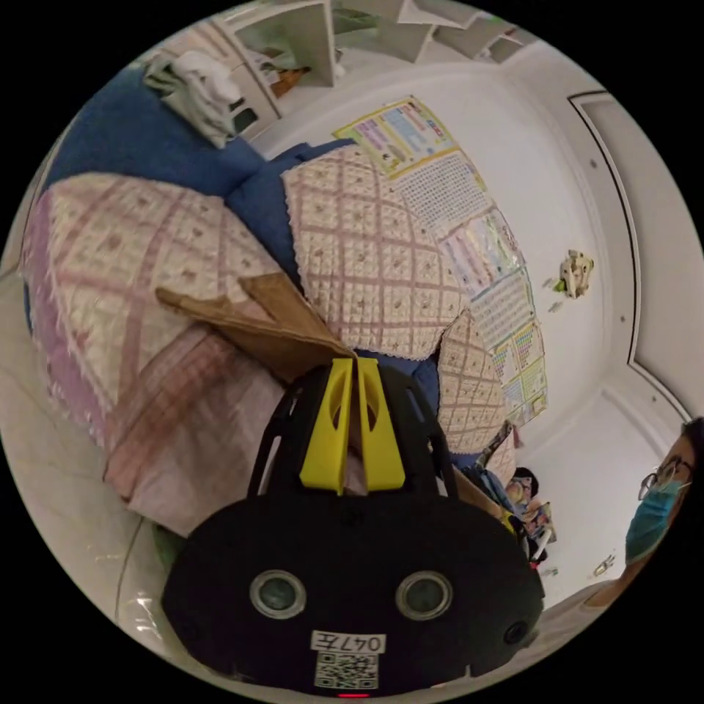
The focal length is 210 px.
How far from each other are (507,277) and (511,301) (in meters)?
0.273

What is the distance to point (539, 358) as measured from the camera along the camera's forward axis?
2.102 metres

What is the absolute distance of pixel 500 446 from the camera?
2.030m

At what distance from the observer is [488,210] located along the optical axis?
1.380 m

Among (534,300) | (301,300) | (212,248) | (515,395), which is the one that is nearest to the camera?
(212,248)

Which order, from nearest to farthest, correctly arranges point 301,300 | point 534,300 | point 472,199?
1. point 301,300
2. point 472,199
3. point 534,300

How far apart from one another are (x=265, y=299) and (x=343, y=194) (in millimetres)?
778

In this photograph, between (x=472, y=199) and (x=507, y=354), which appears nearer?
(x=472, y=199)

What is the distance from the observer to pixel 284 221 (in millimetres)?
866

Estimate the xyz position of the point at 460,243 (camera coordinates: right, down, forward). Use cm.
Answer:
(95.5, -104.4, 157.2)

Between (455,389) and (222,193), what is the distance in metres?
2.005

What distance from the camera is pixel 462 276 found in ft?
5.519

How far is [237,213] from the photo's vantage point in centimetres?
83.1

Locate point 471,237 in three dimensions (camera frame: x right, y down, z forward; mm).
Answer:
(1062, -1105, 1531)

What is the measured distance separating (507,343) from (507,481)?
2290 mm

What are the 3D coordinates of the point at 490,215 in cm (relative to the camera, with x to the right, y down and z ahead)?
(126.0, -132.3, 139.6)

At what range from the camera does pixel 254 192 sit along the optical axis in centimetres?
79.7

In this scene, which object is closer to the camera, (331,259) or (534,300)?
(331,259)

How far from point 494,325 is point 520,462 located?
9.814ft

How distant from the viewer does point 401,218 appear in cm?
106.8

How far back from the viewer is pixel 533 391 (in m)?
2.366

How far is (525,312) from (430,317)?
5.038 feet

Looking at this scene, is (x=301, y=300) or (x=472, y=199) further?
(x=472, y=199)
